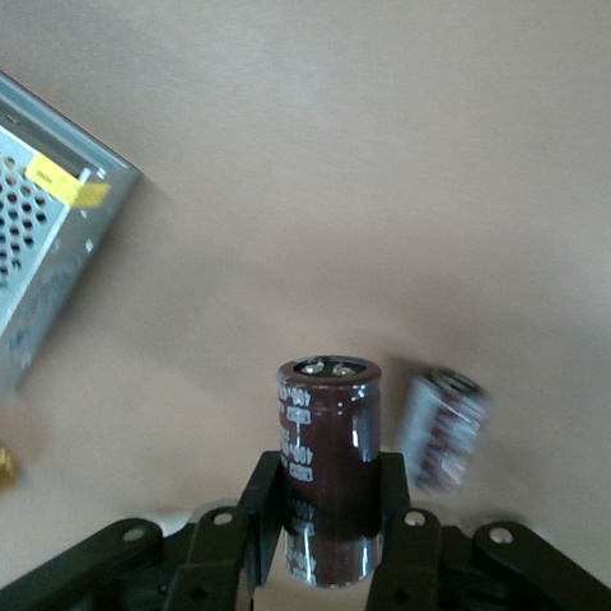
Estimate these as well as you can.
What width must the gripper clear to close on the dark brown capacitor (centimeters)?
About 2.7 centimetres, judging by the image.
Whats the length of the dark brown capacitor
Report lengths in centimeters.
Around 6.6 centimetres, longest side.
Of the dark brown capacitor and the perforated metal box, which lies nearer to the camera?
the dark brown capacitor
How far does the dark brown capacitor seen at column 327, row 465 sit from the perforated metal box seen at column 14, row 267 (centimeters)?
Roughly 14.6 centimetres in a straight line.
